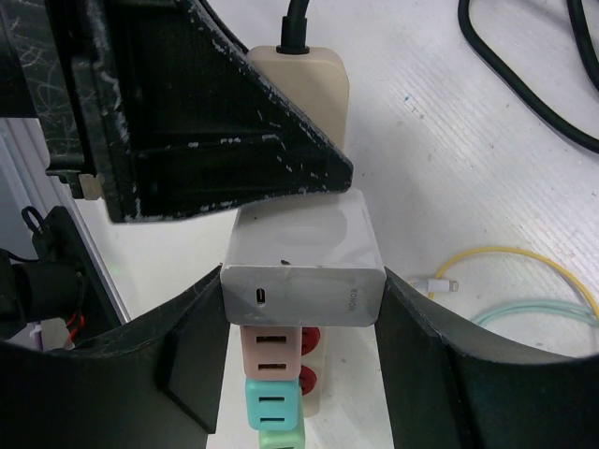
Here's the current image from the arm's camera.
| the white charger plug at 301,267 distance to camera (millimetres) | 120 |
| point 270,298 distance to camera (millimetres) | 125 |
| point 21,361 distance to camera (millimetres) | 42 |
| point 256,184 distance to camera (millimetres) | 133 |
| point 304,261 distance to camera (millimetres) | 122 |
